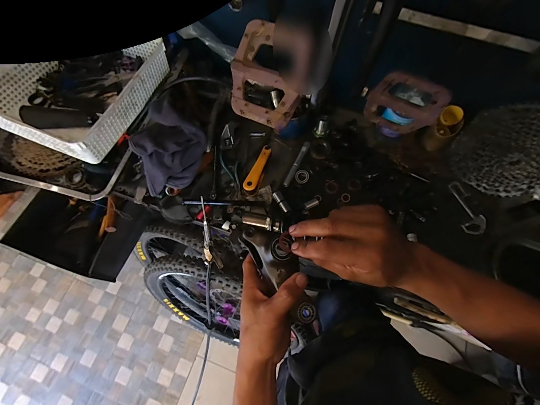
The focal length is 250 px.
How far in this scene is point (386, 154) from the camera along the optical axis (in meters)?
0.62

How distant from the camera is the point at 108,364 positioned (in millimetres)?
1225

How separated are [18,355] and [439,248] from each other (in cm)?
187.6

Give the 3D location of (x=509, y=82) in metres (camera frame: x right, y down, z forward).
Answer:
(0.449, -0.224, 0.472)

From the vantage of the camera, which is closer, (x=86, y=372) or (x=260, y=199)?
(x=260, y=199)

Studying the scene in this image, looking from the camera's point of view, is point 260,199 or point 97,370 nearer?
point 260,199

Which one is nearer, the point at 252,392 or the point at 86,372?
the point at 252,392

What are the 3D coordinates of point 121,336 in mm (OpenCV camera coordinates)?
(-745, 674, 1266)

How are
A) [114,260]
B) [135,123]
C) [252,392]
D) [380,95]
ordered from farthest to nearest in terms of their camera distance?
[114,260] > [135,123] > [380,95] > [252,392]

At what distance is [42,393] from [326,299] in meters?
1.46

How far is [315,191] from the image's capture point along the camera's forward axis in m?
0.60

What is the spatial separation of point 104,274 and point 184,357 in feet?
2.47

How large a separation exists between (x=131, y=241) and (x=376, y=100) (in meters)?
0.79

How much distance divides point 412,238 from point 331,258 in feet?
1.22

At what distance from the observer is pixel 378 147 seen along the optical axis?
2.084 feet

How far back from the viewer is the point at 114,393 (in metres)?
1.17

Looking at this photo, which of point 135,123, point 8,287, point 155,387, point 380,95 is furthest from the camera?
point 8,287

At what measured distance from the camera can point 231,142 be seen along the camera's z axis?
631 mm

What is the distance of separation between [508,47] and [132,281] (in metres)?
1.61

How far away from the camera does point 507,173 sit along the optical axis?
0.53 m

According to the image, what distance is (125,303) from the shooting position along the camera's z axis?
1.32 metres

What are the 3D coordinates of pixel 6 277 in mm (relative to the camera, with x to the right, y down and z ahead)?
(-1466, 415, 1401)

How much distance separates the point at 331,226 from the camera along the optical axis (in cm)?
26.5
